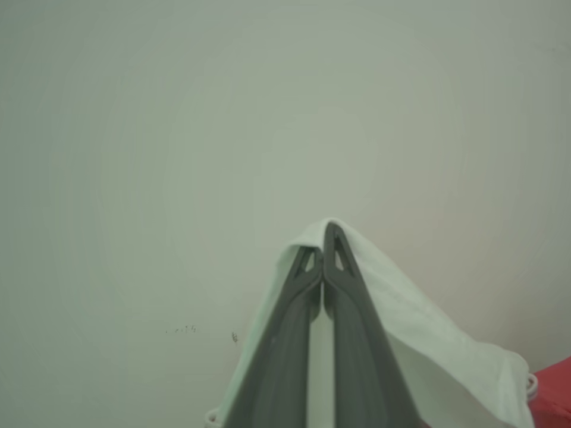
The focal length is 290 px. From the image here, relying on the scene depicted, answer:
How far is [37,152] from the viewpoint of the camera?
7.72 inches

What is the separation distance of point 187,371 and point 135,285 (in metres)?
0.091

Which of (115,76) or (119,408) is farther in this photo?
(115,76)

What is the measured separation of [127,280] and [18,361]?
3.36 inches

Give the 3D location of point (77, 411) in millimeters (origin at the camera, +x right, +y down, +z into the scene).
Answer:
(-147, 140, 205)

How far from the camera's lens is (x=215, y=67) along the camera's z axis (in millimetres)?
359

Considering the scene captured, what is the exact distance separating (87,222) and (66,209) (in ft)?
0.048

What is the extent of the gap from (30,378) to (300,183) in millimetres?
314

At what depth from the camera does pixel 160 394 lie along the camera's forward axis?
8.60 inches

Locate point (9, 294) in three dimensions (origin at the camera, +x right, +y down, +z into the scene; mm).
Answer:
(-178, 52, 194)

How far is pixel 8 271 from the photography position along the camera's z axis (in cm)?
19.4

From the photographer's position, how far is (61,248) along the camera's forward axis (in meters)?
0.201

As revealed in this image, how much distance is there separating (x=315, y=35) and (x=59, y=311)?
0.393 meters

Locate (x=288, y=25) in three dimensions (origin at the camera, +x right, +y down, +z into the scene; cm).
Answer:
(0.5, -23.7, 36.5)

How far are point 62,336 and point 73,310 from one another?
19mm

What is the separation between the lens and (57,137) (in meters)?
0.199

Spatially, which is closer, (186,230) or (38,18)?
(186,230)

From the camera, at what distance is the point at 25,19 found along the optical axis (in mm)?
317

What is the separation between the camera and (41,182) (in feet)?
0.647

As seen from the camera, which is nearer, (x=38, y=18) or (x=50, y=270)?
(x=50, y=270)

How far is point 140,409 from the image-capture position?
0.215 metres
